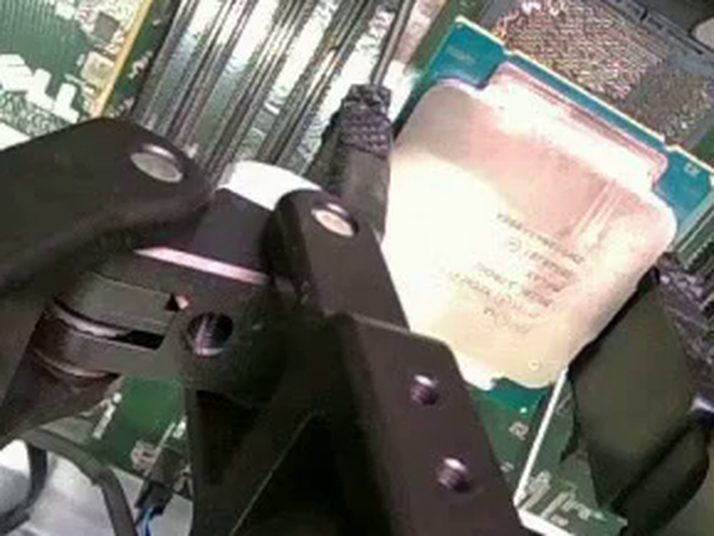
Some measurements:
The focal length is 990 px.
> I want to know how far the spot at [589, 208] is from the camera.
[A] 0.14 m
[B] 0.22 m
A
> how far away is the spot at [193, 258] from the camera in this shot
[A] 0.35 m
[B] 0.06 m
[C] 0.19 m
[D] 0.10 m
D
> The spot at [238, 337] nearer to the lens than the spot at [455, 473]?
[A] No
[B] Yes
A
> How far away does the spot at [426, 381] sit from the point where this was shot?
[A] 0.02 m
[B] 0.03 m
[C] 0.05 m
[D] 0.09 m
D
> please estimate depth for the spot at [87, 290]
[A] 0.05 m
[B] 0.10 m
B
